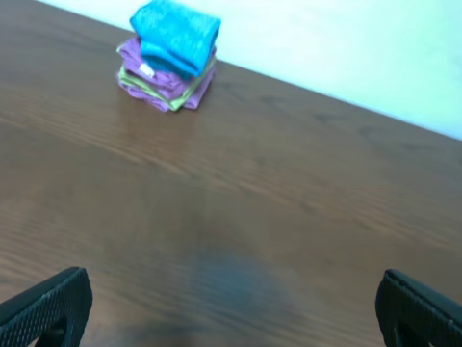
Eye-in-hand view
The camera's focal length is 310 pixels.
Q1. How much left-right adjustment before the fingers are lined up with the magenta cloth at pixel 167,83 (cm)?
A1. Left: 9.4 centimeters.

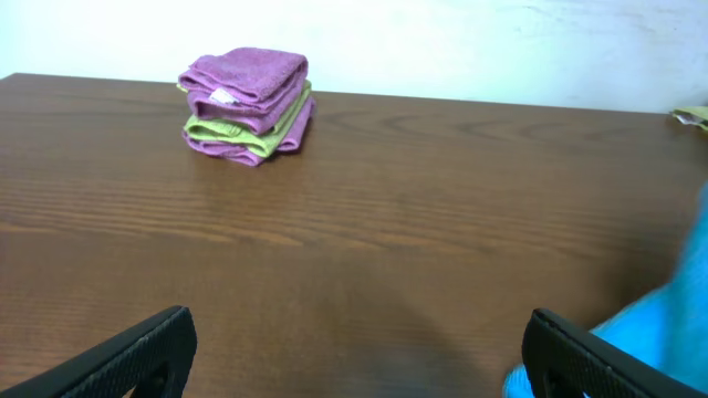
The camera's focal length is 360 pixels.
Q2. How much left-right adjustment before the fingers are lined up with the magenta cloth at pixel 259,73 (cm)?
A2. Left: 10.9 centimeters.

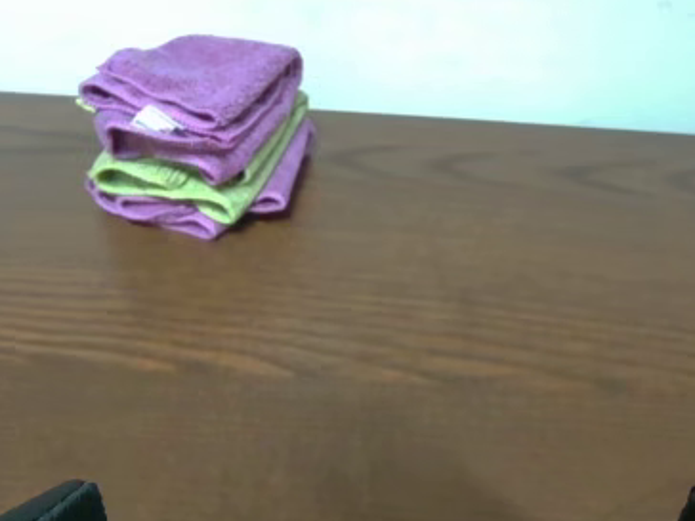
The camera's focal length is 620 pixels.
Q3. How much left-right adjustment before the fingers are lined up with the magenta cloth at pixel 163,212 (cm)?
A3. Left: 14.8 centimeters.

